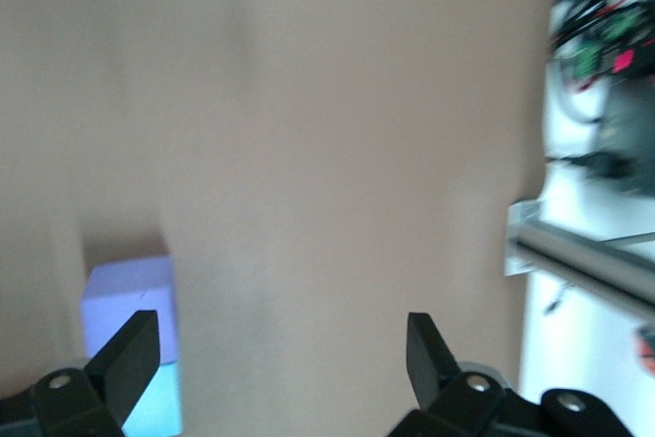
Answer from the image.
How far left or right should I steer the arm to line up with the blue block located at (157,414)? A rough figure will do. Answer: Roughly 10 cm to the left for the blue block located at (157,414).
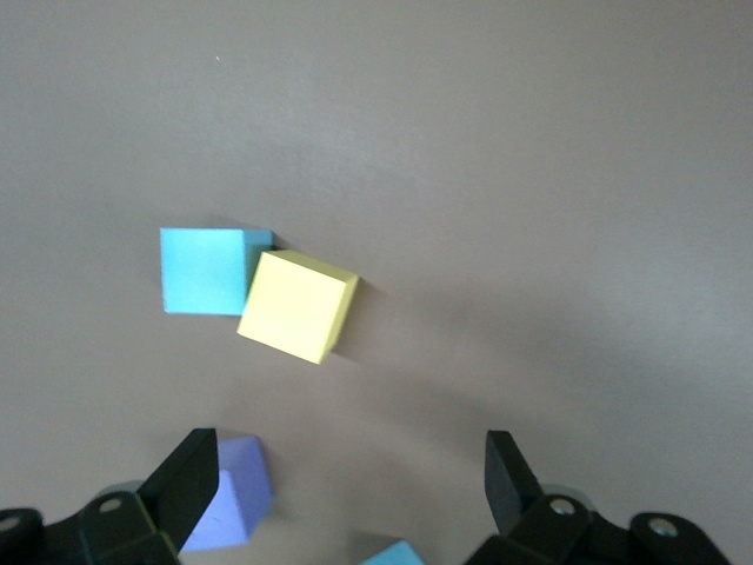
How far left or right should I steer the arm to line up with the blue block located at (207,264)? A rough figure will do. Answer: Roughly 11 cm to the left for the blue block located at (207,264).
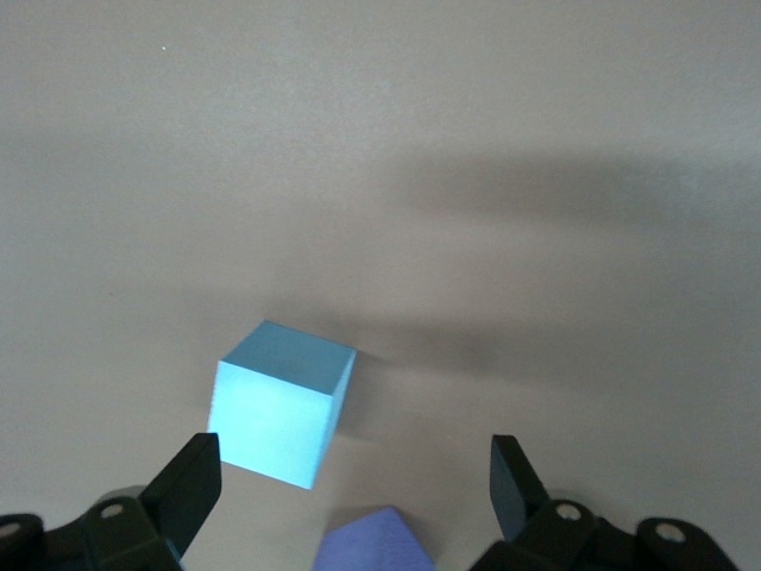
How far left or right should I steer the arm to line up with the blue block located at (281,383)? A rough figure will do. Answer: Roughly 4 cm to the left for the blue block located at (281,383).
